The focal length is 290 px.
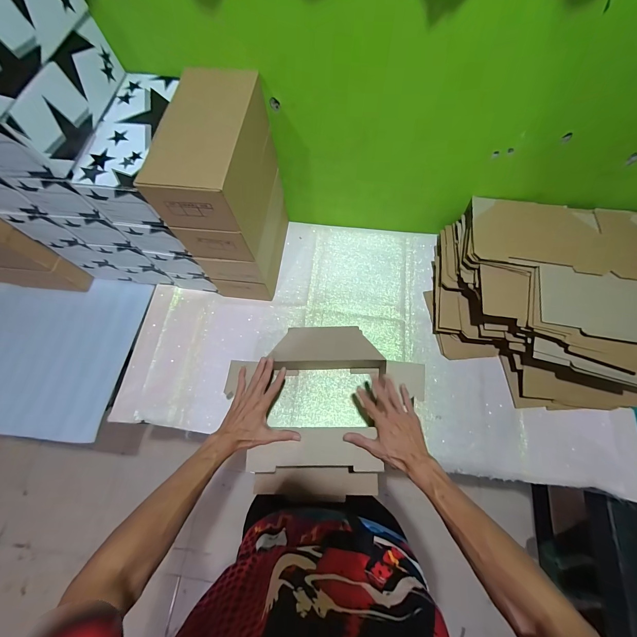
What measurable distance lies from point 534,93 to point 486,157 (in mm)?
123

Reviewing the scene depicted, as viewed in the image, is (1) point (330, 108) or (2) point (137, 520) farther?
(1) point (330, 108)

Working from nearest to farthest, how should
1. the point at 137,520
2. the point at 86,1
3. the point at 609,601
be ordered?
the point at 137,520 → the point at 86,1 → the point at 609,601

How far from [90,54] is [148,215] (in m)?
0.265

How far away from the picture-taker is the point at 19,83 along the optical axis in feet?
1.266

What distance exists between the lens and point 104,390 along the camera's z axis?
72.6cm

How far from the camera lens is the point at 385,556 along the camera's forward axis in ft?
1.514

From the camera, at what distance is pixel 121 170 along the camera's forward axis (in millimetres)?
473

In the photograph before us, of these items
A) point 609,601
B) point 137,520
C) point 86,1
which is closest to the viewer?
point 137,520

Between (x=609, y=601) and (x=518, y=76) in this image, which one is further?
(x=609, y=601)

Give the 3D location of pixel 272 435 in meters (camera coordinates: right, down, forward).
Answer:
(-0.088, 0.227, 0.561)

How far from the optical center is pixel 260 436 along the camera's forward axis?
554 millimetres

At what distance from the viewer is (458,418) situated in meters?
0.678

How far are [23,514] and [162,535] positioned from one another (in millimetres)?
1635

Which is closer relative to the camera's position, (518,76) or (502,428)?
(518,76)

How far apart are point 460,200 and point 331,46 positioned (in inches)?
17.41

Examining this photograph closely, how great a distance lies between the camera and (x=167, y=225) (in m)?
0.526

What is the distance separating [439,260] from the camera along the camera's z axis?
77.0 centimetres

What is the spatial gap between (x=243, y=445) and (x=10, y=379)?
2.186ft

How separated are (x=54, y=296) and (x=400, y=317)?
954 millimetres

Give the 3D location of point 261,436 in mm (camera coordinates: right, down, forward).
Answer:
(-110, 227, 555)

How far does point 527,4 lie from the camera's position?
395 mm

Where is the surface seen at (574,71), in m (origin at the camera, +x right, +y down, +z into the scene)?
(0.402, -0.388, 0.454)
